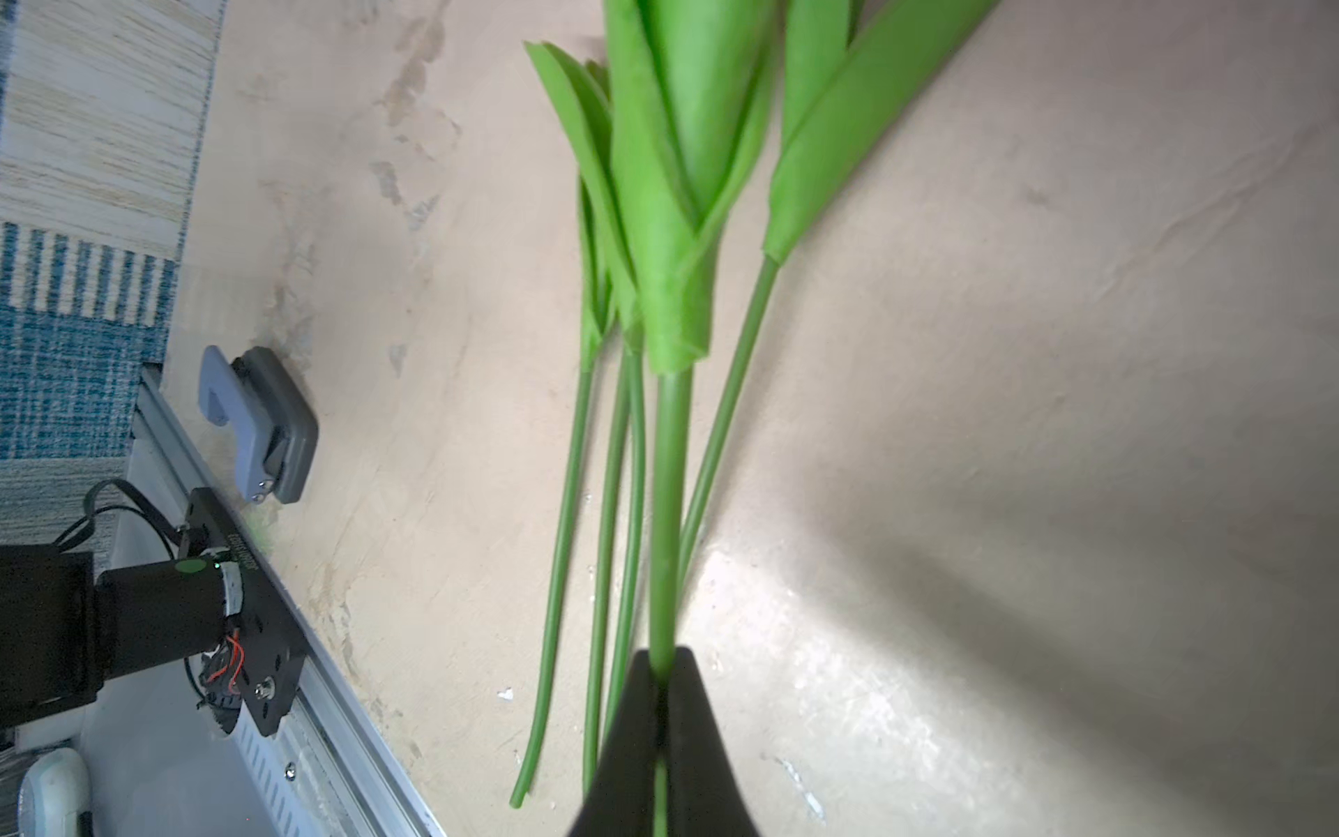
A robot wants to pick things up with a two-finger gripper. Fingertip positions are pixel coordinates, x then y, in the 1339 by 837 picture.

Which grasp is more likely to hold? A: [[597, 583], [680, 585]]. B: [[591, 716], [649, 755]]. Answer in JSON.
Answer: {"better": "A", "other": "misses"}

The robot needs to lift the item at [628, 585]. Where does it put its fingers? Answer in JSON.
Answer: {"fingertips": [[605, 587], [665, 611]]}

